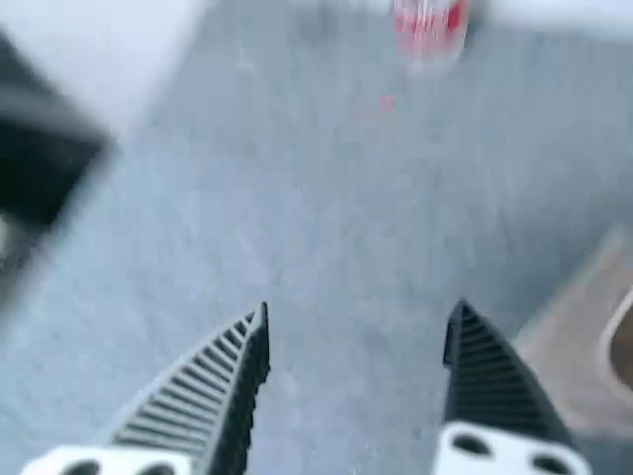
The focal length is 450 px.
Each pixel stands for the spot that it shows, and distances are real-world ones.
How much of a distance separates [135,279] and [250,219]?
10.0 centimetres

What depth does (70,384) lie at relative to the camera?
0.34 metres

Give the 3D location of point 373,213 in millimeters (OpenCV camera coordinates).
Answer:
(52, -14, 344)

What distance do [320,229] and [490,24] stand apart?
0.699ft

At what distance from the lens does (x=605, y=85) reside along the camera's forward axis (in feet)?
1.11

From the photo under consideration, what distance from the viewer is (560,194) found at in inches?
12.74

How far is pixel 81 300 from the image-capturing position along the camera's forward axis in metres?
0.35

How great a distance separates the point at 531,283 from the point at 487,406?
0.872 feet

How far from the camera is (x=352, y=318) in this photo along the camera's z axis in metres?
0.34

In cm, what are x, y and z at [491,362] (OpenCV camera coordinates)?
(3.9, 2.8, 9.6)

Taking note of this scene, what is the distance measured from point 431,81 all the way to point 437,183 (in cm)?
8.3

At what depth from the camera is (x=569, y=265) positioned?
314 millimetres

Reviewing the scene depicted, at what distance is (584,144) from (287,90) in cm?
22.7

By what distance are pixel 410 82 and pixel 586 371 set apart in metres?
0.24

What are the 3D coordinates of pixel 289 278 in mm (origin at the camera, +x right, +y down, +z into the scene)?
(-13, 36, 342)

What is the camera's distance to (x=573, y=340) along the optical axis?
30.0cm

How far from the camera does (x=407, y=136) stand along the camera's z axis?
0.35m

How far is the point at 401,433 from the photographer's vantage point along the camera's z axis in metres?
0.30
